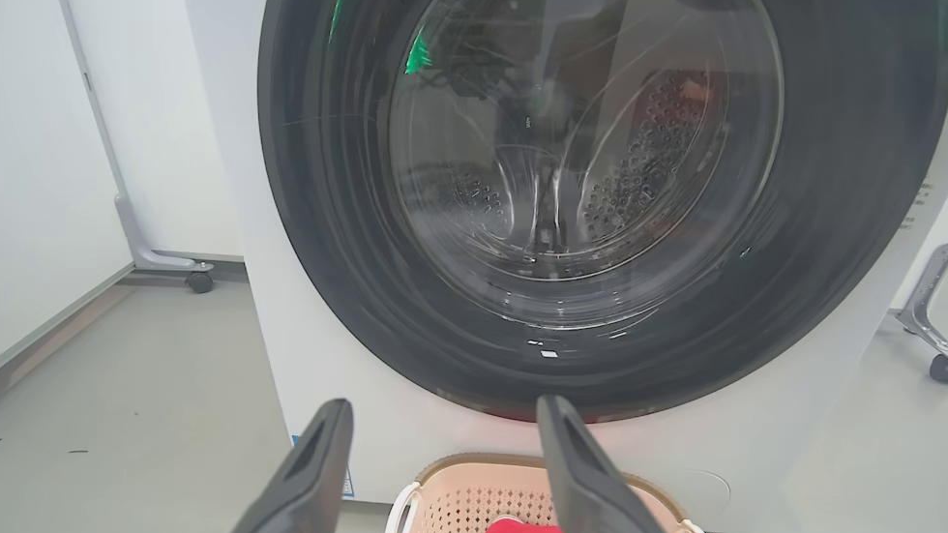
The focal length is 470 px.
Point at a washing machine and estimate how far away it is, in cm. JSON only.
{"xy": [577, 184], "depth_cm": 38.6}
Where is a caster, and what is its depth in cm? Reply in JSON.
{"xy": [946, 372], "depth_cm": 83.1}
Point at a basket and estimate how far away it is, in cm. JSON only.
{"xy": [473, 488], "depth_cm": 50.1}
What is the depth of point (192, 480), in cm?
62.7
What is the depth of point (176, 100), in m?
0.841
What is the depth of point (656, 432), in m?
0.456
